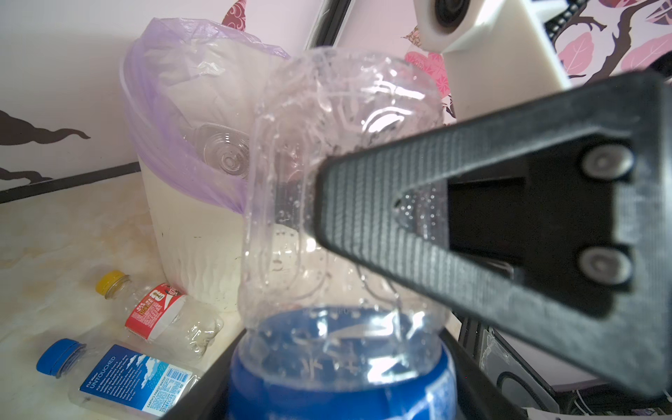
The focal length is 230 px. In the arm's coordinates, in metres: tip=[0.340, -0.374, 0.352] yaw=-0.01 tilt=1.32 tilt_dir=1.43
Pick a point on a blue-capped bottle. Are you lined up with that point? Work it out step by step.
Blue-capped bottle: pixel (123, 378)
Going straight down, the gripper lands: below the picture
Offset right in the picture ≈ -0.118 m
Offset up in the picture ≈ 0.031 m
Picture right, in the arm's axes = (cos(yaw), sin(yaw)) = (cos(-0.01), sin(-0.01)) = (1.000, -0.010)
Picture up, in the arm's axes = (-sin(yaw), cos(yaw)) = (0.010, 1.000)
Move = offset right · picture right + offset up · picture up = -0.118 · (1.000, -0.010) + 0.031 · (0.010, 1.000) = (-0.118, 0.032) m
Goal = tip + move = (0.340, -0.374) + (-0.118, 0.032) = (0.222, -0.342) m
Distance to move = √((-0.118)² + 0.032²) = 0.122 m
Lined up (within 0.02 m)? 0.122 ≥ 0.02, so no
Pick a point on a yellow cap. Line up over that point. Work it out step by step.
Yellow cap: pixel (109, 282)
Going straight down, the gripper lands: below the picture
Offset right in the picture ≈ -0.187 m
Offset up in the picture ≈ 0.123 m
Picture right, in the arm's axes = (cos(yaw), sin(yaw)) = (cos(-0.01), sin(-0.01)) = (1.000, -0.010)
Picture up, in the arm's axes = (-sin(yaw), cos(yaw)) = (0.010, 1.000)
Move = offset right · picture right + offset up · picture up = -0.187 · (1.000, -0.010) + 0.123 · (0.010, 1.000) = (-0.186, 0.125) m
Goal = tip + move = (0.340, -0.374) + (-0.186, 0.125) = (0.154, -0.249) m
Distance to move = √((-0.186)² + 0.125²) = 0.224 m
Lined up to begin with (within 0.02 m)? 0.224 ≥ 0.02, so no
